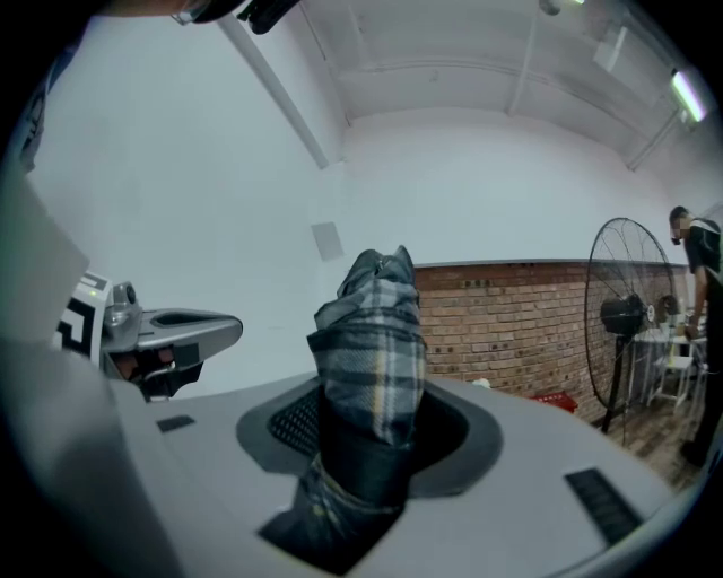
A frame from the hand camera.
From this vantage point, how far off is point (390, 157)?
Maybe 45.5 inches.

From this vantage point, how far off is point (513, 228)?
Maybe 33.4 inches.

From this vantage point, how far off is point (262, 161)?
Maybe 22.0 inches.

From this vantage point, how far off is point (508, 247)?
Maybe 33.2 inches.

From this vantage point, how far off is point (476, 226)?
Maybe 35.9 inches.

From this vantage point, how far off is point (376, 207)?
Maybe 42.7 inches.

